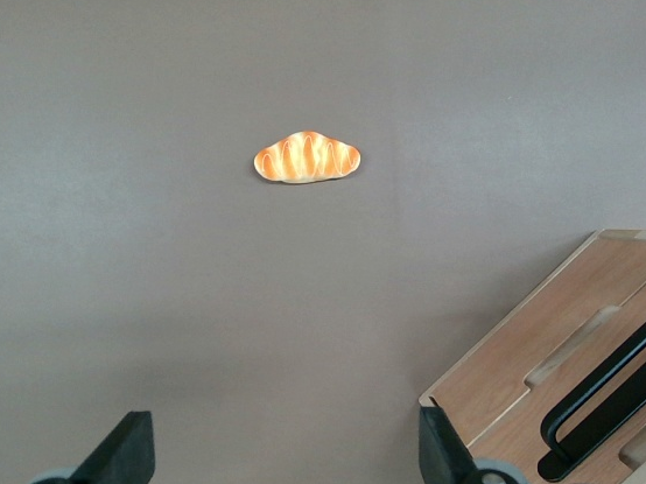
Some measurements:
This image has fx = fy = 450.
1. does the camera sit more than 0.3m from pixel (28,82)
yep
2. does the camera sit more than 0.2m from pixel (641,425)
yep
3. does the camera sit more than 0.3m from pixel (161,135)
yep
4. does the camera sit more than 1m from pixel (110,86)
nope
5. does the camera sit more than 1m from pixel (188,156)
nope
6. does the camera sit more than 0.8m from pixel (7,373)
nope
